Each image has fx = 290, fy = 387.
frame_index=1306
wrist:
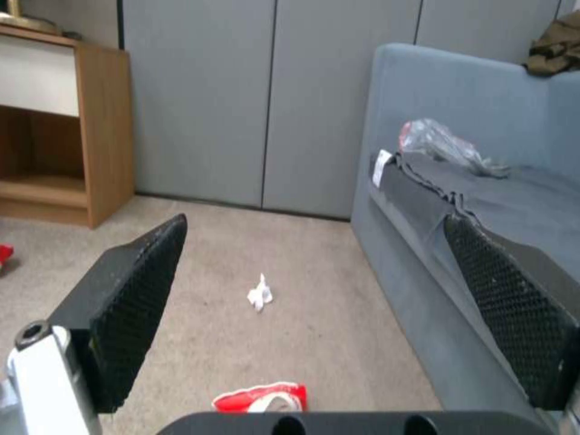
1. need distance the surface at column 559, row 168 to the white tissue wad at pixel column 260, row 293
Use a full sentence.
The direct distance between the surface at column 559, row 168 and the white tissue wad at pixel column 260, row 293 works out to 1.142 m.
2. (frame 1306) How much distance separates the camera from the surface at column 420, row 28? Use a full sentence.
The distance between the lens and the surface at column 420, row 28 is 1.229 m.
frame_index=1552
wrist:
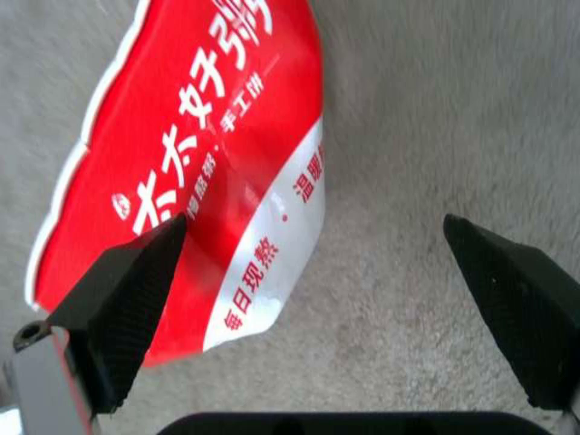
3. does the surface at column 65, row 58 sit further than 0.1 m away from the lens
Yes
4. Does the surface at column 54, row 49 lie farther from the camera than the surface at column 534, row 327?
Yes
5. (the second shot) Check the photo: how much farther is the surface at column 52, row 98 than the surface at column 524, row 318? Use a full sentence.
The depth of the surface at column 52, row 98 minus the depth of the surface at column 524, row 318 comes out to 0.095 m.
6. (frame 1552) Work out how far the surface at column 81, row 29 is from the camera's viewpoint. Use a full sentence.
In camera coordinates, the surface at column 81, row 29 has a depth of 0.173 m.
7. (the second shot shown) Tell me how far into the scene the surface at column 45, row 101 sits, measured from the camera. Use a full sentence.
From where the picture was taken, the surface at column 45, row 101 is about 0.178 m away.
